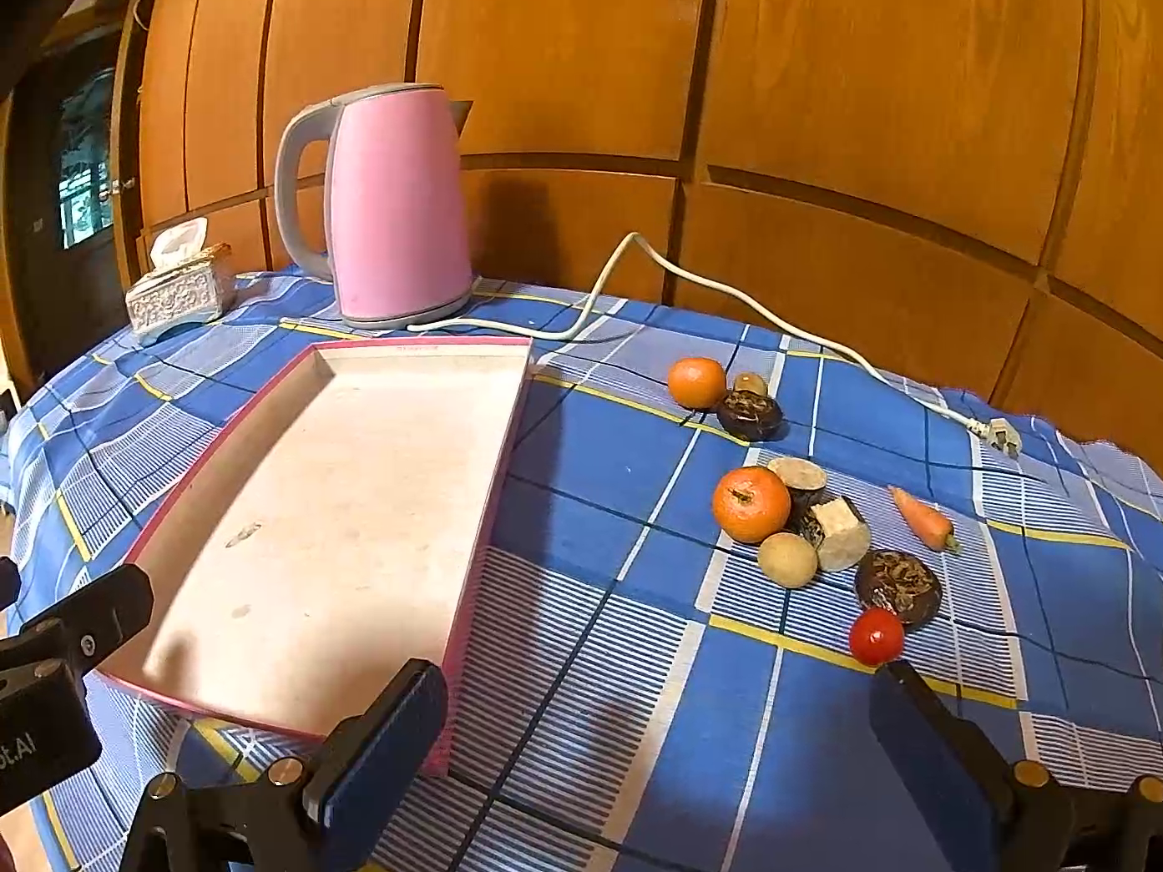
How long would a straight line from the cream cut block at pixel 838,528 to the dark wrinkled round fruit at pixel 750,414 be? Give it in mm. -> roughly 119 millimeters
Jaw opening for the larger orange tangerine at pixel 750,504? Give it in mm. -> Looks like 38 millimeters.
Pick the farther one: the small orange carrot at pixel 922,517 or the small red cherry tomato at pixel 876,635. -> That would be the small orange carrot.
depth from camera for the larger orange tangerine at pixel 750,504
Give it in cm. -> It's roughly 24.8 centimeters from the lens.
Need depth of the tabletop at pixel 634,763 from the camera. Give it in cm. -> The tabletop at pixel 634,763 sits about 16.5 centimeters away.
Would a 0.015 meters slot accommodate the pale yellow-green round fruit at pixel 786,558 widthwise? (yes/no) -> no
